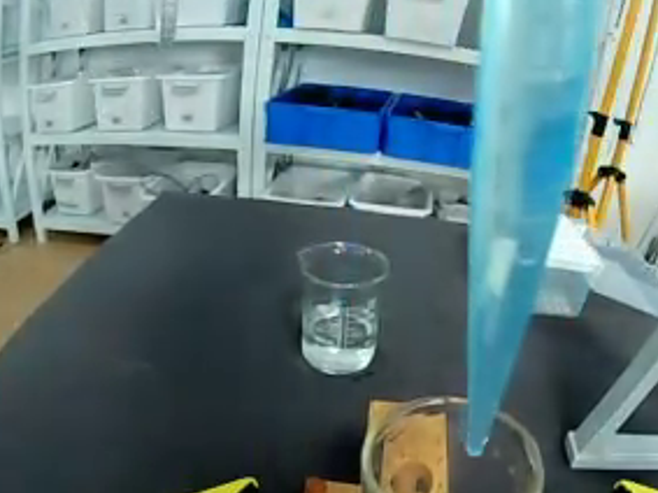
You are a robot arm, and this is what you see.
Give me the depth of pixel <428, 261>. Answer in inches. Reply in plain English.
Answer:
Its depth is about 21.2 inches.
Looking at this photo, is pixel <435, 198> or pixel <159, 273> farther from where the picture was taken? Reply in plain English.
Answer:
pixel <435, 198>
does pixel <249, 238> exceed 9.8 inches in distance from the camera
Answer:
yes
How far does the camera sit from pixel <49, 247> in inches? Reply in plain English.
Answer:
Around 85.0 inches.
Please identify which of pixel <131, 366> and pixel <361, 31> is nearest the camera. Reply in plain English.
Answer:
I'd say pixel <131, 366>.
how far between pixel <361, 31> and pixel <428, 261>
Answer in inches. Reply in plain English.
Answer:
Straight line: 50.9 inches.
